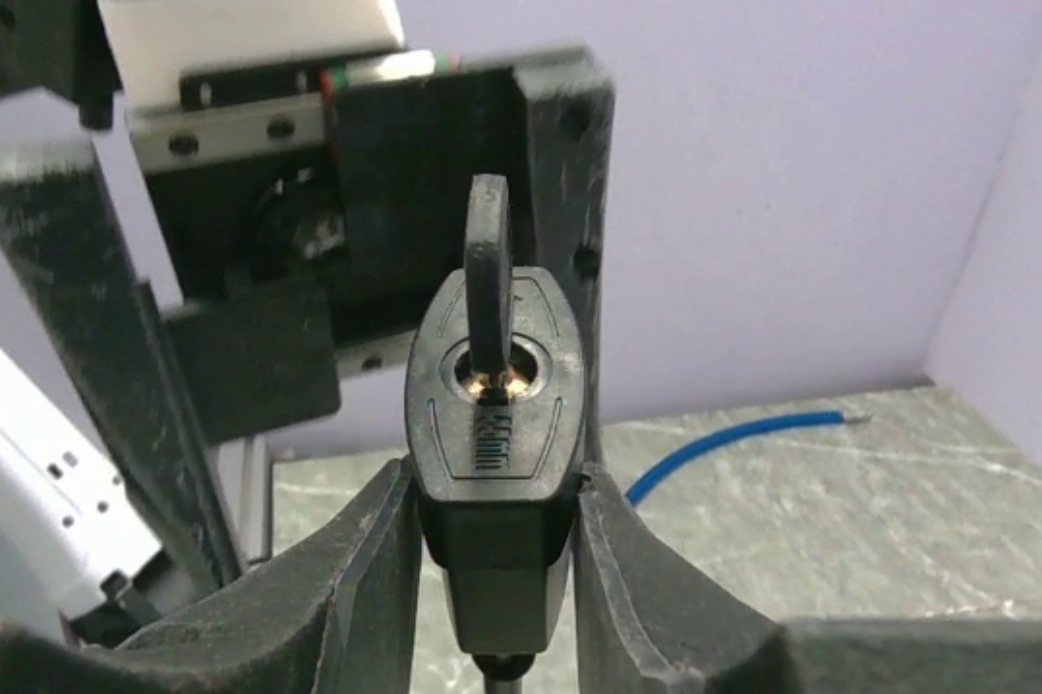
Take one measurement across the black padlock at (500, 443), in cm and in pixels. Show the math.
True size ≈ 2.6 cm
Edge pixels: (409, 435), (580, 450)
Apparent size = sqrt((580 - 409)^2 + (450 - 435)^2) = 172 px
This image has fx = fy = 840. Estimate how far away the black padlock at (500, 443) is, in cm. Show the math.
Distance from the camera = focal length * true size / apparent size = 840 * 2.6 / 172 = 12.7 cm
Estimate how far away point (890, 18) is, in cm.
69.8
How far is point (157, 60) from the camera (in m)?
0.164
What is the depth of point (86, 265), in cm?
15.8
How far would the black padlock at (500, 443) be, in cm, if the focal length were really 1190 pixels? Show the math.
Distance from the camera = focal length * true size / apparent size = 1190 * 2.6 / 172 = 18.0 cm
